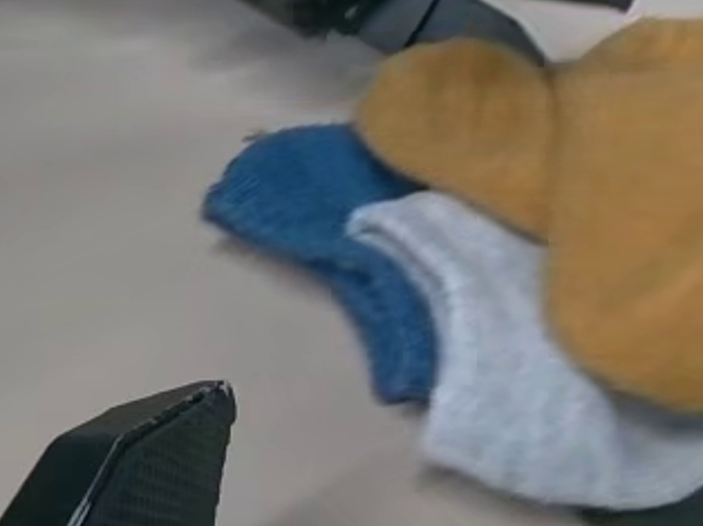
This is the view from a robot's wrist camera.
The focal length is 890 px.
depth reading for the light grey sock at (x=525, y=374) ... 15.4 centimetres
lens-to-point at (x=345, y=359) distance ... 18.8 centimetres
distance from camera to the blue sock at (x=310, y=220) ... 20.0 centimetres
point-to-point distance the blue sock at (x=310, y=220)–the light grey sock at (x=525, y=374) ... 6.7 centimetres
